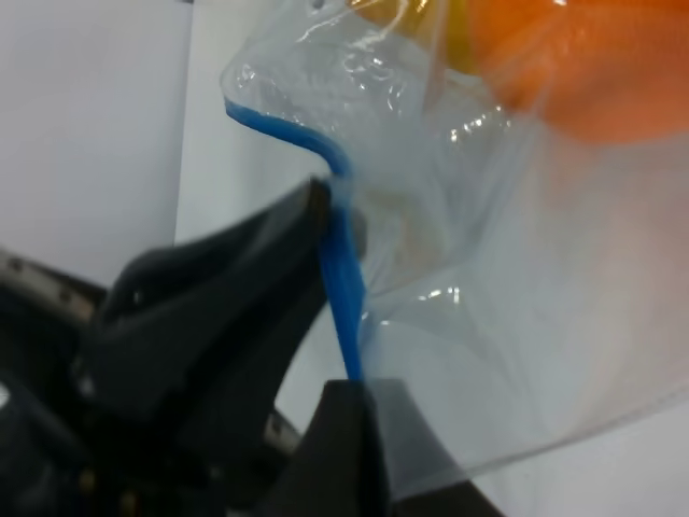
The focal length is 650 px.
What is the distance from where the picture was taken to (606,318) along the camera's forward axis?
0.753 ft

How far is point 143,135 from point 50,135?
3.56 inches

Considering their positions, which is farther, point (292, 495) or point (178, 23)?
point (178, 23)

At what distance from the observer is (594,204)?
0.227 metres

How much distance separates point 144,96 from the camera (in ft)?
2.224

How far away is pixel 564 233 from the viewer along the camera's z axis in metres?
0.239

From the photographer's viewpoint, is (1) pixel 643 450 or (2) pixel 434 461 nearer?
(2) pixel 434 461

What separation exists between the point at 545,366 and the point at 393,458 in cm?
17.7

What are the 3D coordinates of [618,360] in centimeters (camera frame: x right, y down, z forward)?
(9.3, 3.5, 22.8)

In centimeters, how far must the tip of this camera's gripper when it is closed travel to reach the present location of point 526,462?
18.0

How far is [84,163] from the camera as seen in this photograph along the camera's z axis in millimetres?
698

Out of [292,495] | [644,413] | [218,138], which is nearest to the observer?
[292,495]

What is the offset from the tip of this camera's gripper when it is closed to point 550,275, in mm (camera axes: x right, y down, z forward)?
(73, -24, 126)

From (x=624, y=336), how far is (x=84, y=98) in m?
0.587

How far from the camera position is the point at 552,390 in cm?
25.2

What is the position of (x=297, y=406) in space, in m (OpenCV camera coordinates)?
(-0.036, 0.109, 0.485)

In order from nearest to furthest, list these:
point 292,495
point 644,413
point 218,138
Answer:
point 292,495, point 644,413, point 218,138

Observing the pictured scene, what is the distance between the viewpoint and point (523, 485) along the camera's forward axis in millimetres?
284

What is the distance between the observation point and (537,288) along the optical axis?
0.822 ft

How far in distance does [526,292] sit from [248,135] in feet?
1.081

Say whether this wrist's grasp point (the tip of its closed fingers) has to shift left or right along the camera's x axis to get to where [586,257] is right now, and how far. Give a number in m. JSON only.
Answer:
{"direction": "right", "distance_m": 0.082}

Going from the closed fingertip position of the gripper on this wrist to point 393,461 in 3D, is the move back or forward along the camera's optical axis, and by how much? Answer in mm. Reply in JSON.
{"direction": "back", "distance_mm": 31}

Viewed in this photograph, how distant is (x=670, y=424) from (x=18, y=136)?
635mm

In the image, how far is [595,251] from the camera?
0.754ft

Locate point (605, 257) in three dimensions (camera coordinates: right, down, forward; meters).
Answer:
(0.089, -0.001, 0.227)

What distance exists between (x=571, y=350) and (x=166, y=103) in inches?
22.05
